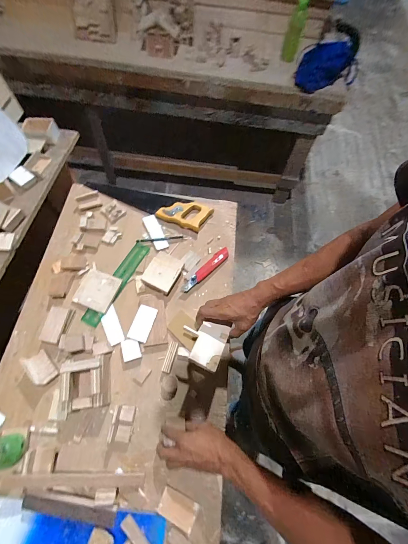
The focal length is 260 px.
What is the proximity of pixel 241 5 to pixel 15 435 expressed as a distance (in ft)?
5.93

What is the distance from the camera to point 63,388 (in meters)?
0.51

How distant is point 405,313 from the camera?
215 millimetres

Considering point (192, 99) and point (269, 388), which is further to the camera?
point (192, 99)

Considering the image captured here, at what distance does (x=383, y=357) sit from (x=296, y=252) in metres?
1.49

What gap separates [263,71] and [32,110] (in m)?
1.26

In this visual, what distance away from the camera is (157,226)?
2.479ft

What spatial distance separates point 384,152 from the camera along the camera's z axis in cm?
203.2

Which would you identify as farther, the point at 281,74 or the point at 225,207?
the point at 281,74

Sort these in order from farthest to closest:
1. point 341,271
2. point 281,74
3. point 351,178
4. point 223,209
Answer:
point 351,178 > point 281,74 > point 223,209 > point 341,271

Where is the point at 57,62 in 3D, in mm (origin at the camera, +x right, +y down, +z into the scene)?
(-687, -979, 1197)

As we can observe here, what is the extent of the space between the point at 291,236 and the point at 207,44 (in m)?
1.14

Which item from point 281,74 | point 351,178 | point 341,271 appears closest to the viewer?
point 341,271

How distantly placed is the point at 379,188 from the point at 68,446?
2267mm

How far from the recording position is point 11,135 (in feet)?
2.50

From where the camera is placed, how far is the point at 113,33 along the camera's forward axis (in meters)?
1.31

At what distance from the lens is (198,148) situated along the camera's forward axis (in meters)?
1.57

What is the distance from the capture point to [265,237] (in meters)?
1.69

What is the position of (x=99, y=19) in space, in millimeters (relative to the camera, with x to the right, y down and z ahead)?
(-512, -1234, 1252)

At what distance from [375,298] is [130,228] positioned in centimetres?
64.9

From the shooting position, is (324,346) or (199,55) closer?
(324,346)

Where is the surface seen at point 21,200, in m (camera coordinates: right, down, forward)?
(-0.547, -0.214, 0.770)

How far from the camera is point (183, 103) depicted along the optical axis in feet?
4.16
